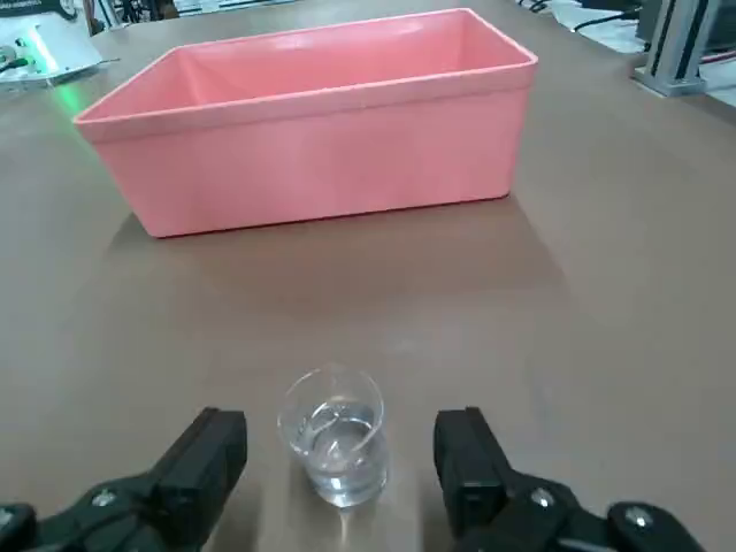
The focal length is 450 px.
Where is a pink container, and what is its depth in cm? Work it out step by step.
Location: (395, 112)
Edge pixels: (95, 147), (527, 97)
Span in pixels = √((527 - 95)² + (147 - 97)²) = 435 px
Actual span ≈ 30.0 cm
Distance = focal length · actual span / span in pixels = 450 · 30.0 / 435 = 31.0 cm
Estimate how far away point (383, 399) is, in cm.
22.2
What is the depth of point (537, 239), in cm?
31.1
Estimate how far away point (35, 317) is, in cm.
30.5
